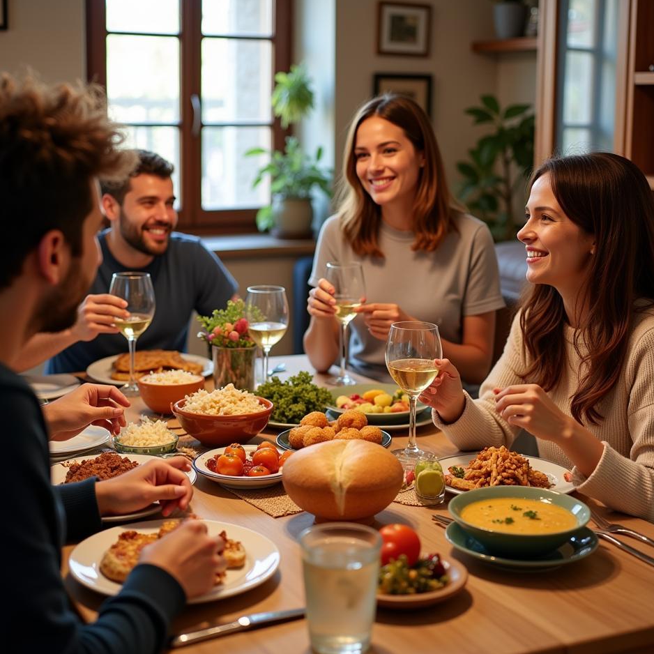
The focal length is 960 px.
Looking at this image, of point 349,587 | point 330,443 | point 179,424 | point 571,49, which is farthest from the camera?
point 571,49

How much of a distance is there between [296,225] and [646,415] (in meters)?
3.17

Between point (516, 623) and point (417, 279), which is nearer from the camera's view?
point (516, 623)

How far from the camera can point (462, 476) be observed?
5.51 ft

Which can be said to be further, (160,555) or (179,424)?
(179,424)

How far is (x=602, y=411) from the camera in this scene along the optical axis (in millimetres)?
1869

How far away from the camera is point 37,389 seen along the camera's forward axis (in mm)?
2329

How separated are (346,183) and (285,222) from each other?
1688 millimetres

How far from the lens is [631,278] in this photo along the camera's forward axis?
1.88m

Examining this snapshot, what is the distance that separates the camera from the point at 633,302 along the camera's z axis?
1874 millimetres

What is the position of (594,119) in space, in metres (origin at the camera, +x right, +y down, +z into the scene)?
(1.02, -0.79, 3.66)

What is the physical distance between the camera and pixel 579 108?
372 cm

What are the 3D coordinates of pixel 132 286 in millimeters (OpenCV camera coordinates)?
(-458, -94, 2271)

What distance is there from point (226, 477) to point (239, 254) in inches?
117

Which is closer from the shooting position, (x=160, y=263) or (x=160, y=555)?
(x=160, y=555)

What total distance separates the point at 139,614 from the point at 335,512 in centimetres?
44

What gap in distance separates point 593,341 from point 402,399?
1.50 feet

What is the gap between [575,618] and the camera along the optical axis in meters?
1.21

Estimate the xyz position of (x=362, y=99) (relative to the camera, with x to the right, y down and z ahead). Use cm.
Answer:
(17, -110, 463)

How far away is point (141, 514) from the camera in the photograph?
1.48 meters

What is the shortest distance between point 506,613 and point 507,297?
2.70m

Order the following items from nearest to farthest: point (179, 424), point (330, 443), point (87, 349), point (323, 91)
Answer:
point (330, 443) < point (179, 424) < point (87, 349) < point (323, 91)

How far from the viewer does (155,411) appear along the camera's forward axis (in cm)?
215
